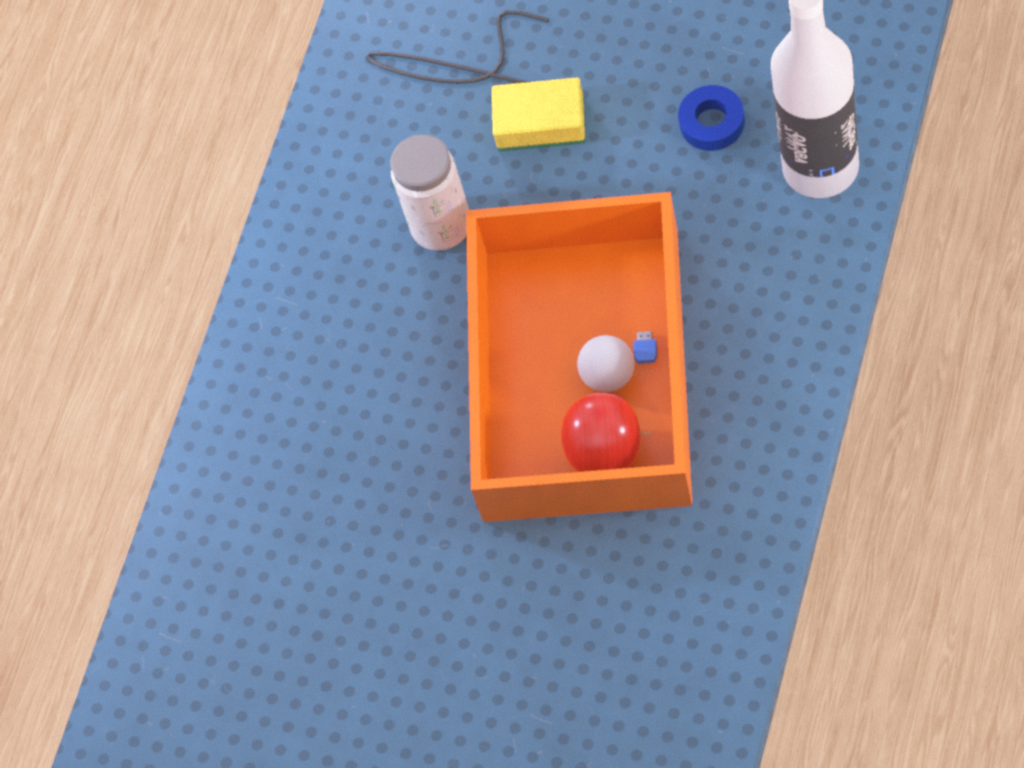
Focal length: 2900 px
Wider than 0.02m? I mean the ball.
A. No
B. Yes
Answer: B.
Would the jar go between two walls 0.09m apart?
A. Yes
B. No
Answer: A.
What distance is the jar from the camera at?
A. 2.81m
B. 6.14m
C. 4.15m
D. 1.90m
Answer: A.
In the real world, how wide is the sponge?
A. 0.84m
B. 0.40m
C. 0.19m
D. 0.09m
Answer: D.
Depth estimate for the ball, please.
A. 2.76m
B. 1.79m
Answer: A.
